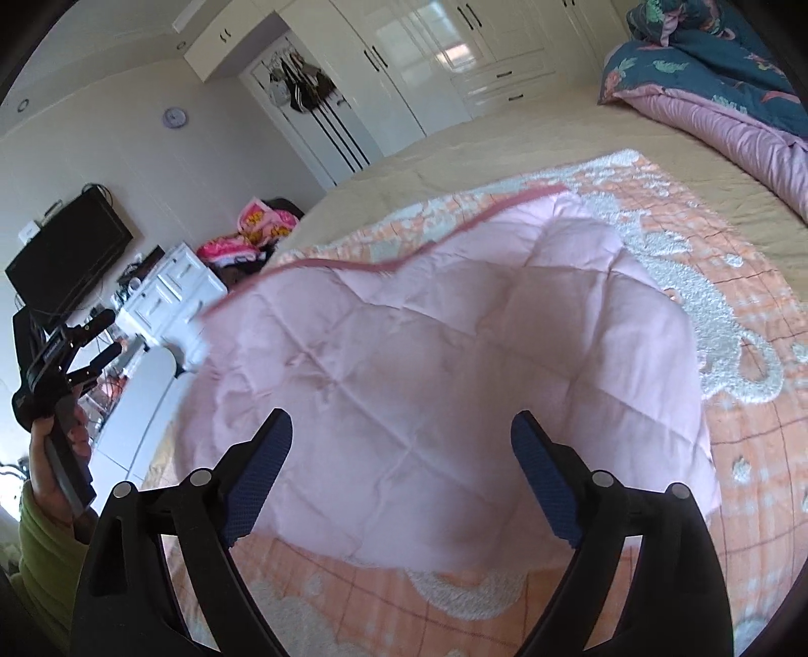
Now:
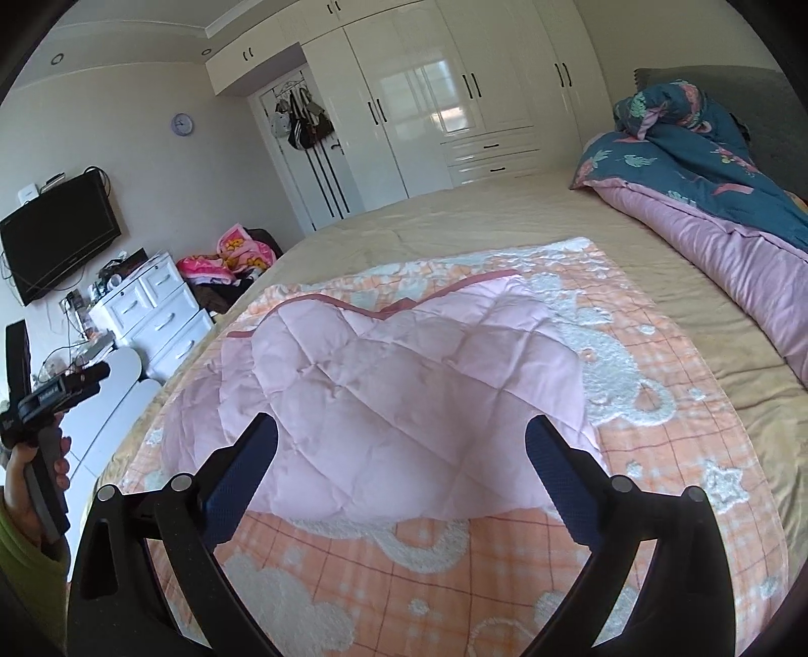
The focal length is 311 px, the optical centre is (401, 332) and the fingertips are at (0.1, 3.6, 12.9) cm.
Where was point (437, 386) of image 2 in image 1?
[471, 375]
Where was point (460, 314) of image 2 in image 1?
[497, 253]
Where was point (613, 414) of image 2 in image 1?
[716, 386]
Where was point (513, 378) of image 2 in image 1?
[593, 358]
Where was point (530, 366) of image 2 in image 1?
[617, 333]
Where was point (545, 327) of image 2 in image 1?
[627, 264]
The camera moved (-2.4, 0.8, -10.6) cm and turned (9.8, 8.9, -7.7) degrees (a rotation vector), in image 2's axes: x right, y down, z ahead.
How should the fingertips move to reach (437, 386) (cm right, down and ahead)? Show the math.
Match in image 1: (471, 375)
Lens distortion: small
With the camera's turn undone = (471, 375) rotated by (-9.8, -8.9, 7.7) degrees = (413, 436)
Parallax in y = 436 - 386 = 50 px
Pixels from centre = 436 - 332 = 104 px
Depth = (focal length × move down - pixels from centre × move ahead) / parallax = (311 × 0.8 - 104 × (-10.6)) / 50 = (248.8 - (-1102.4)) / 50 = 1351.2 / 50 = 27.0 cm
Right of the camera = (x - centre x) × depth / focal length = (437 - 401) × 27.0 / 311 = 3.1 cm
Down from the camera = (y - centre y) × depth / focal length = (386 - 332) × 27.0 / 311 = 4.7 cm
From the fingertips = (right, down, depth) - fingertips = (3.1, 4.7, 27.0) - (0.1, 3.6, 12.9) = (3.0, 1.1, 14.1) cm
Between the fingers? no
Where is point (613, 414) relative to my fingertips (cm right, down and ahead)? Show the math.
Match in image 1: (716, 386)
Lens distortion: too large to triangulate
Depth ≈ 26.5 cm
Right of the camera ≈ 22.5 cm
Down from the camera ≈ 8.7 cm
From the fingertips = (right, down, depth) - fingertips = (22.5, 8.7, 26.5) - (0.1, 3.6, 12.9) = (22.4, 5.1, 13.6) cm
Between the fingers? no
